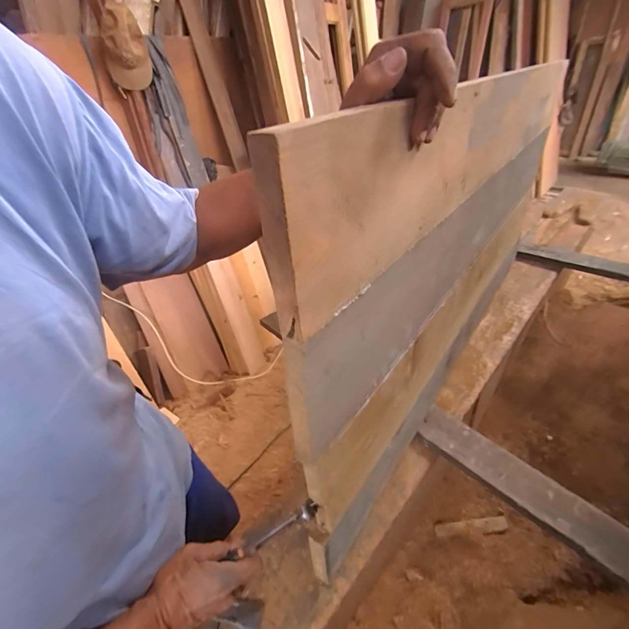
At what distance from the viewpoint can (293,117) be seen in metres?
1.567

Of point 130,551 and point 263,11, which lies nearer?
point 130,551

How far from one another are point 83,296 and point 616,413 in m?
1.269

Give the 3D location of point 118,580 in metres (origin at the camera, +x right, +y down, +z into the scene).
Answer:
(-0.205, 0.277, 0.366)

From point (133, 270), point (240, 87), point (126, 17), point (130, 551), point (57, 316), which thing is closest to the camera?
point (57, 316)

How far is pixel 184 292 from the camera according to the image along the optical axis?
1.762 m

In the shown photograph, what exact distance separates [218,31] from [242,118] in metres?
0.406

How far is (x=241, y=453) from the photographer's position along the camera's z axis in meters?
1.424

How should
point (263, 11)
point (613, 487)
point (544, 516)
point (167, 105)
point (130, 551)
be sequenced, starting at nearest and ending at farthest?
point (130, 551) < point (544, 516) < point (613, 487) < point (263, 11) < point (167, 105)

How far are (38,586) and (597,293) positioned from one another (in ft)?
9.360

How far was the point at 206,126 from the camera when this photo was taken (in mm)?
1805

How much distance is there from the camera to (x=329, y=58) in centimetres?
186.1

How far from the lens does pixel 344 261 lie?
281 millimetres

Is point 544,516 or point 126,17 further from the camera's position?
point 126,17

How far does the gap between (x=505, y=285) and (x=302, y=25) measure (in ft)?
5.033

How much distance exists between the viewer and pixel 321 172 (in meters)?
0.221

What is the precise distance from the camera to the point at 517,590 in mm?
852

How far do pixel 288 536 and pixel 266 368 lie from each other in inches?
51.88

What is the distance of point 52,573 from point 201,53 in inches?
82.96

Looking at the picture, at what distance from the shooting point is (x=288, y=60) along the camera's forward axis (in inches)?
60.48

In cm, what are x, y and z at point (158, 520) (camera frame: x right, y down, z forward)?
(-18.7, 24.8, 42.2)

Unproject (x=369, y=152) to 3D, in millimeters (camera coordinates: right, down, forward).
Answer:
(41, -120, 261)

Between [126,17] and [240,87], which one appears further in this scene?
[240,87]
